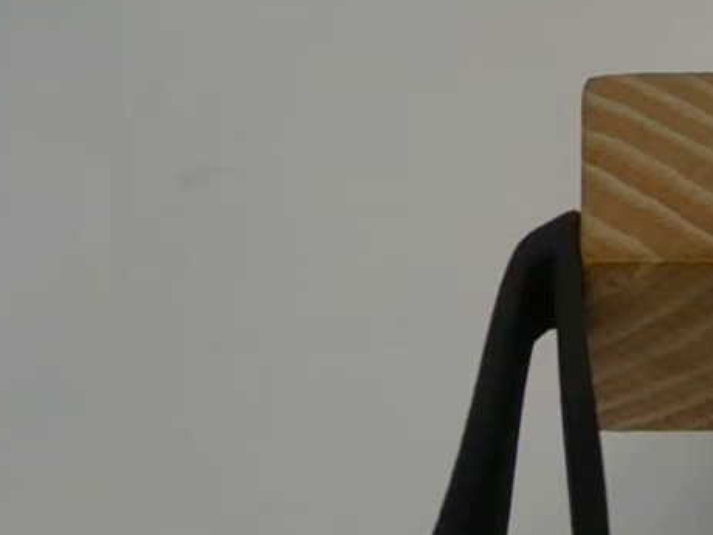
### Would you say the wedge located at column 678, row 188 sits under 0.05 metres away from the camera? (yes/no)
No

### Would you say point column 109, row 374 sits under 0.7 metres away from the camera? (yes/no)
Yes

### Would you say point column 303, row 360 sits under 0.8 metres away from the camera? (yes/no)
Yes

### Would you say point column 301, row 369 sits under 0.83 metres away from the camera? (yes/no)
Yes

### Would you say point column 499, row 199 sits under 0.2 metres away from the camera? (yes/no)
No

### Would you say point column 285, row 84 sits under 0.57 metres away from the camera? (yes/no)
Yes

